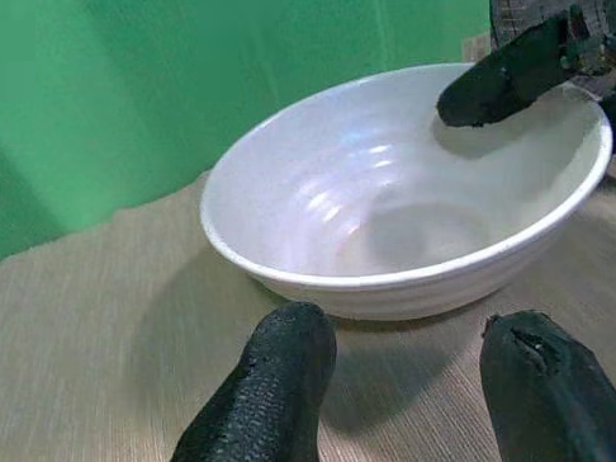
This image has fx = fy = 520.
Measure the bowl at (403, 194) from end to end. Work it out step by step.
Actual size ≈ 15.0 cm
Endpoints: (213, 248), (612, 137)
Apparent size = √((612 − 213)² + (248 − 137)²) = 414 px
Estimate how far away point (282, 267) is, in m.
0.239
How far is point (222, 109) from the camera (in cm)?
34.5
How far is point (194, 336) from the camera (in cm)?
25.8
